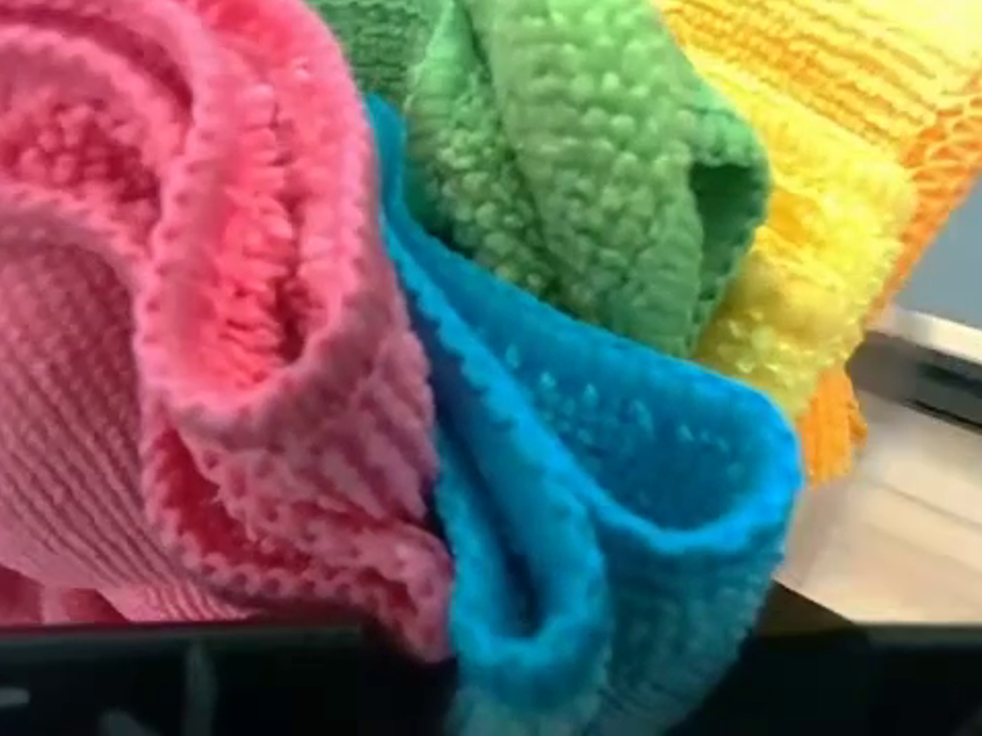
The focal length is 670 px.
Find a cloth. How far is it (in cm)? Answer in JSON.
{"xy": [654, 554], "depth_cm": 5.9}
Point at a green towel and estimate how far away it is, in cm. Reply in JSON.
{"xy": [586, 159], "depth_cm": 7.8}
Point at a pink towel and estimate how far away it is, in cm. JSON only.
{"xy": [116, 408], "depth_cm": 8.1}
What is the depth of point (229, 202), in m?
0.068
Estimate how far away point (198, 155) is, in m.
0.068
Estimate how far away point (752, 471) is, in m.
0.065
